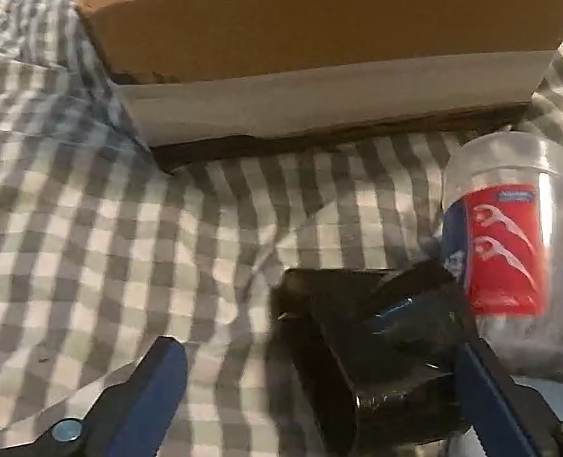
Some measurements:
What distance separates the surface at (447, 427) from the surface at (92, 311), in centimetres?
12.2 centimetres

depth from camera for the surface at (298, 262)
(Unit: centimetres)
17.6 centimetres

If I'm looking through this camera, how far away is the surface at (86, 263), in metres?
0.153 metres

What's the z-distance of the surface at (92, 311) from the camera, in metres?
0.141 metres

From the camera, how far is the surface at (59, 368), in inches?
4.8 inches

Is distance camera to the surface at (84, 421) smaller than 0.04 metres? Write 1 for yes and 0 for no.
0

